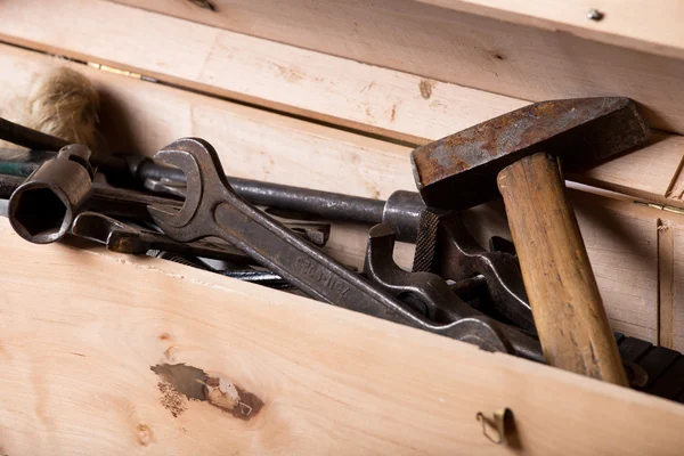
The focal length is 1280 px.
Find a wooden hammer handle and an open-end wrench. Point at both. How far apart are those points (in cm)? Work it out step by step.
Wooden hammer handle: at (559, 271), depth ≈ 60.1 cm
Open-end wrench: at (270, 238), depth ≈ 64.4 cm
Difference in the image plane ≈ 13.9 cm
Depth difference = 64.4 - 60.1 = 4.3 cm
Straight-line distance = √(difference in the image plane² + depth difference²) = √(13.9² + 4.3²) = 14.5 cm
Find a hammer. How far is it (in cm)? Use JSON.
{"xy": [542, 211], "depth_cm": 62.7}
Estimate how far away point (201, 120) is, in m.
0.79
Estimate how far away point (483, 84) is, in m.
0.69
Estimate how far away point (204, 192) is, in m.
0.66
